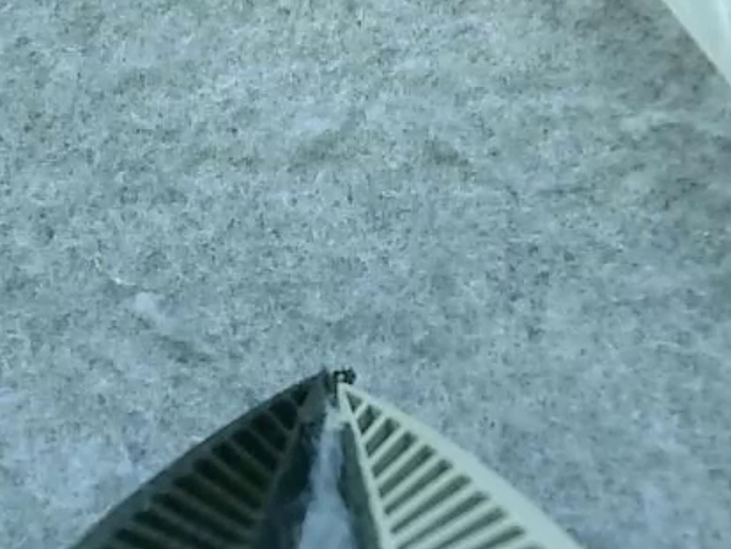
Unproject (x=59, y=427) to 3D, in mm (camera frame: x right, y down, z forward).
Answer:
(-61, 31, 159)

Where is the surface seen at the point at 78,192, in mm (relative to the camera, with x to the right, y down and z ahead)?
(-60, -17, 167)

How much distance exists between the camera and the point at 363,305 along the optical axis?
0.479ft

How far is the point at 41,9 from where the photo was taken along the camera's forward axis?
0.580ft

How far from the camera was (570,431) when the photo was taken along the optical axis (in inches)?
5.24

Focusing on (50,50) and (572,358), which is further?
(50,50)

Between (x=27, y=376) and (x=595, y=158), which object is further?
(x=27, y=376)

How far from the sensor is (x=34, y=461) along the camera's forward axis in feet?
0.522

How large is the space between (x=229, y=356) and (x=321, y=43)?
64 mm

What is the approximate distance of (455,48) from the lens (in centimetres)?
14.9

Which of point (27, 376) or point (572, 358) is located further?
point (27, 376)

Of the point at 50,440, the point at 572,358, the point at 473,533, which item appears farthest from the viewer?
the point at 50,440

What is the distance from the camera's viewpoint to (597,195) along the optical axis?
138mm

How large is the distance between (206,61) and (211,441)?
3.35 inches

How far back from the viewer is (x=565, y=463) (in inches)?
5.21

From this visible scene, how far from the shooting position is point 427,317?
0.142 m

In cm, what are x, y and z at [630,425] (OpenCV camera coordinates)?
(4.3, 2.5, 13.1)

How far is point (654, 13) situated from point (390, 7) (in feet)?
0.157

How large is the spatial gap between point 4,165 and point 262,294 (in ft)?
0.225

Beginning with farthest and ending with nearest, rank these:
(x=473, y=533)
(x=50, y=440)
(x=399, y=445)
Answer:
(x=50, y=440), (x=399, y=445), (x=473, y=533)

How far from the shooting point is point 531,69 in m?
0.145

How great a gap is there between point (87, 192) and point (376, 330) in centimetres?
6.9

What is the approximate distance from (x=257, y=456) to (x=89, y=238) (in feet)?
0.244
